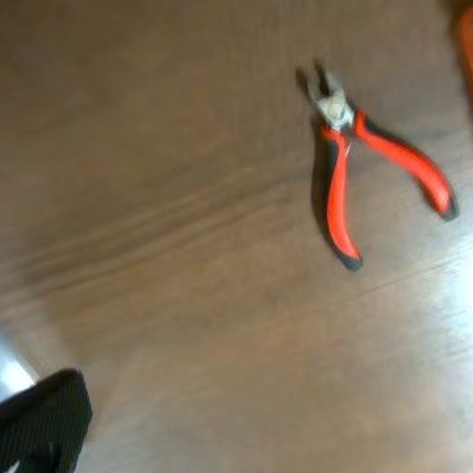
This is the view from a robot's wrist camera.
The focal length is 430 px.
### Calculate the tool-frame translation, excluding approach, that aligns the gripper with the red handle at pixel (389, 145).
right by 54 mm, then up by 20 mm

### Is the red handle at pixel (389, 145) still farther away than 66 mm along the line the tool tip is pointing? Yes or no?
yes

